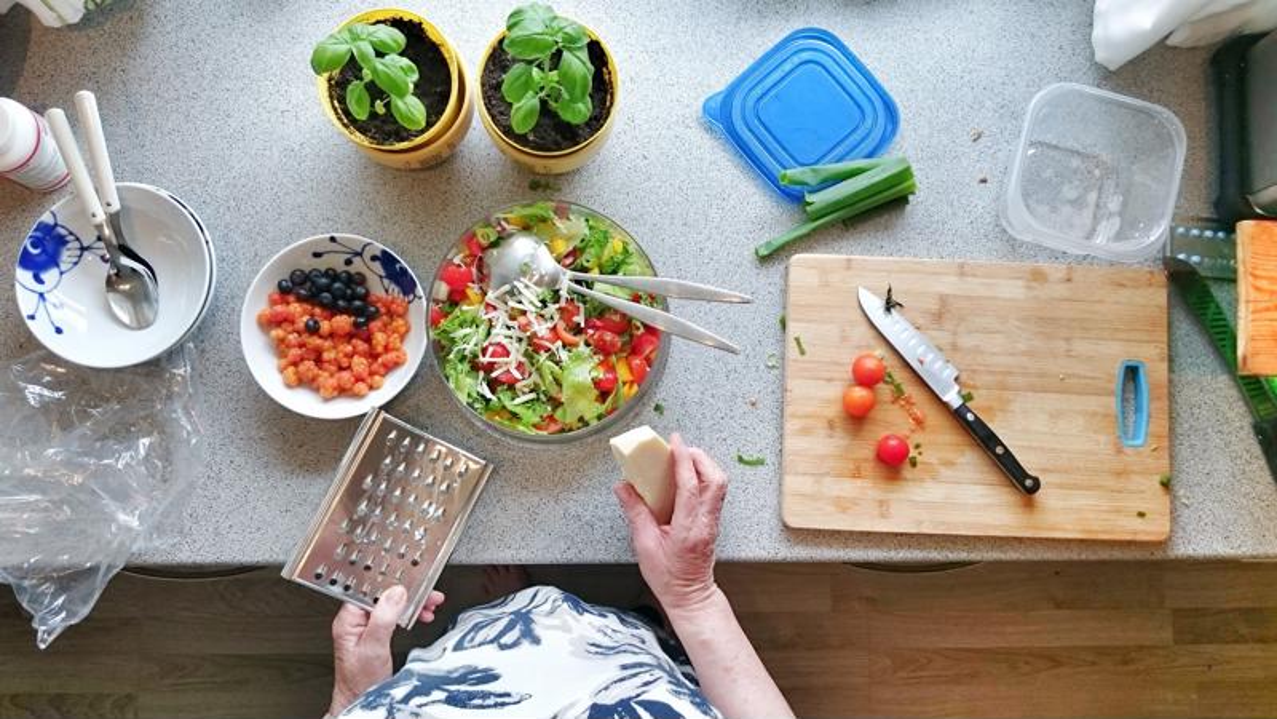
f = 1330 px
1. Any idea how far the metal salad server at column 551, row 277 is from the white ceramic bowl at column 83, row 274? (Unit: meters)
Around 0.44 m
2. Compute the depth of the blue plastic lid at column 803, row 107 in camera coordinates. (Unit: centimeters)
Around 133 cm
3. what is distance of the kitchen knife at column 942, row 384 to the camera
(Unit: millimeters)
Around 1262 mm
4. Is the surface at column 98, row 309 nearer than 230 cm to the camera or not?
Yes
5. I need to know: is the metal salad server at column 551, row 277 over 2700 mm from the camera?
No
